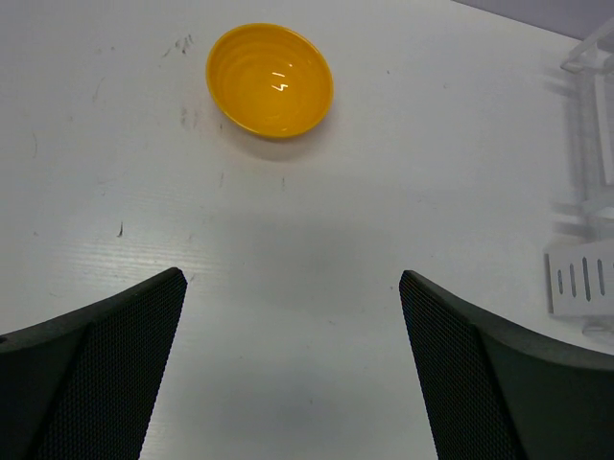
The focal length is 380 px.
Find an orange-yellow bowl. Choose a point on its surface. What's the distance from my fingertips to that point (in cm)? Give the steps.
Where the fingertips would meet: pixel (290, 277), depth: about 14.9 cm
Orange-yellow bowl: pixel (271, 79), depth: about 40.0 cm
Ahead = object depth - fingertip depth = 40.0 - 14.9 = 25.1 cm
Right of the fingertips: about -3.1 cm
Down from the fingertips: about -18.2 cm
Distance = sqrt(ahead^2 + right^2 + down^2) = sqrt(25.1^2 + (-3.1)^2 + (-18.2)^2) = 31.2 cm
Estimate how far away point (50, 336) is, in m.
0.08
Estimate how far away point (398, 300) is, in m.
0.40
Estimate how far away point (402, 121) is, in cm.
45.1
